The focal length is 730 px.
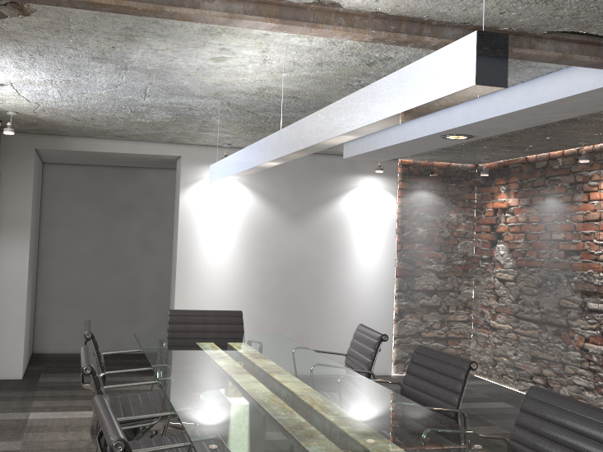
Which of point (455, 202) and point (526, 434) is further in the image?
point (455, 202)

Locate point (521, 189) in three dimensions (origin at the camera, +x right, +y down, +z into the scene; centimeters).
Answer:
(158, -26, 530)

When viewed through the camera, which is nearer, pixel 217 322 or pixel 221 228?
pixel 217 322

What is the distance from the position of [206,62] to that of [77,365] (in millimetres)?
4500

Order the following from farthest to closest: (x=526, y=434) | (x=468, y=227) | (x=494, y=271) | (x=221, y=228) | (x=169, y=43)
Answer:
1. (x=221, y=228)
2. (x=468, y=227)
3. (x=494, y=271)
4. (x=169, y=43)
5. (x=526, y=434)

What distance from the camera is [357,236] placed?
722 centimetres

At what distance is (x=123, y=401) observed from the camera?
3.79 meters

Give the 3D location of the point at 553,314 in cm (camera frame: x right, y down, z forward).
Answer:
(166, 58, 491)

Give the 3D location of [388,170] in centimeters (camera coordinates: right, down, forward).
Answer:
(87, -55, 732)

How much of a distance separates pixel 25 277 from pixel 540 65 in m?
4.72

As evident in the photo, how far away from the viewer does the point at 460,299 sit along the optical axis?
6079 millimetres

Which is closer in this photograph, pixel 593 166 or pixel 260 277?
pixel 593 166

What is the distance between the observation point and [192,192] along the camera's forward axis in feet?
22.1

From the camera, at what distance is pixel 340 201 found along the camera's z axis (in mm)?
7170

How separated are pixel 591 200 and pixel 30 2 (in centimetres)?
353

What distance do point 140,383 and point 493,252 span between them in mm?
3348

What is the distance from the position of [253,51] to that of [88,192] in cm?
496

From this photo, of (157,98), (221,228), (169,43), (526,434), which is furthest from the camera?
(221,228)

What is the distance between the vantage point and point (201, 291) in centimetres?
676

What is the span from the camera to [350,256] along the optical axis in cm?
719

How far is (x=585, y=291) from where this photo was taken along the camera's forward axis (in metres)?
4.61

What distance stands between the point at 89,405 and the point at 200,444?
12.1 feet

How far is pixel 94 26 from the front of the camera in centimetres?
297
